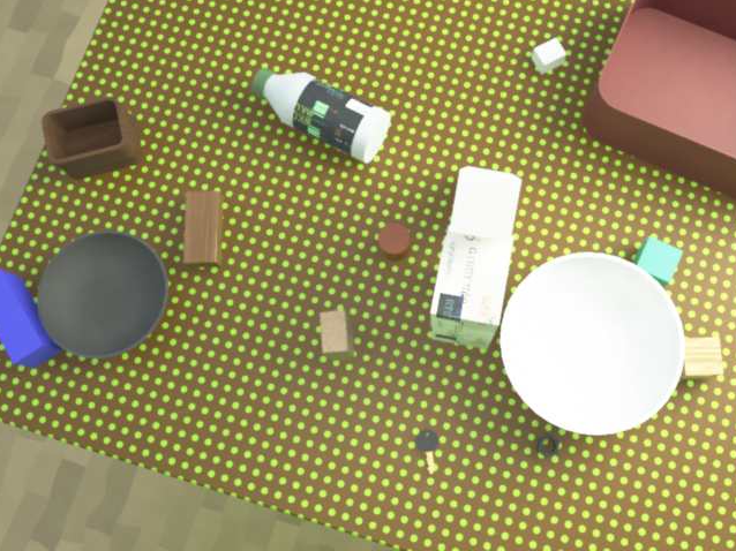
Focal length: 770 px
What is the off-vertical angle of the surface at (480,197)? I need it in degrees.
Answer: 68
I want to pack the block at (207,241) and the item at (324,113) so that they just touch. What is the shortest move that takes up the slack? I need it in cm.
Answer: 9.7
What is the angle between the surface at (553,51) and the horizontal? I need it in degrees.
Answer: 0
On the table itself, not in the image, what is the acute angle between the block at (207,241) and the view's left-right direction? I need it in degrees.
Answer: 89
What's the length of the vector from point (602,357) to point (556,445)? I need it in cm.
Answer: 9.8
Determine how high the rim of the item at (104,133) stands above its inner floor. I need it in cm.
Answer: 4.2
